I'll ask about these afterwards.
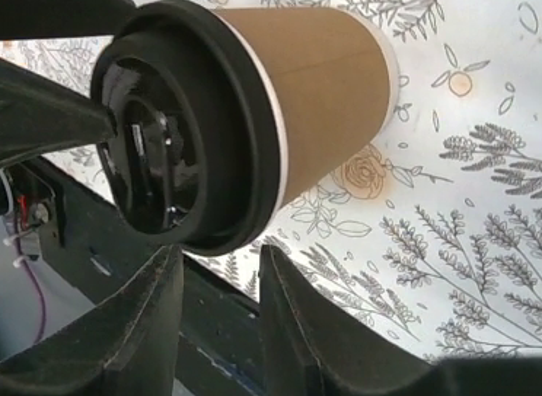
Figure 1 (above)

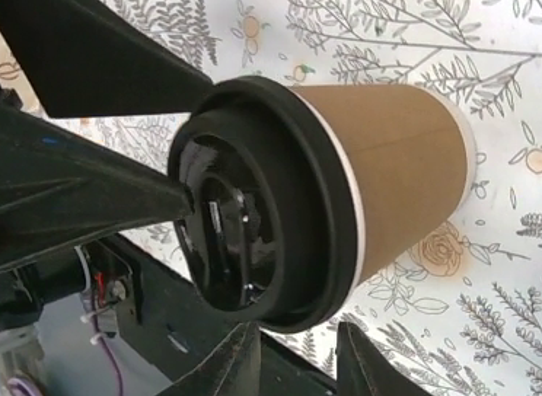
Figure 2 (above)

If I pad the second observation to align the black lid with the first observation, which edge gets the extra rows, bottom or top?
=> bottom
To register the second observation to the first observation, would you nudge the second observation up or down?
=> up
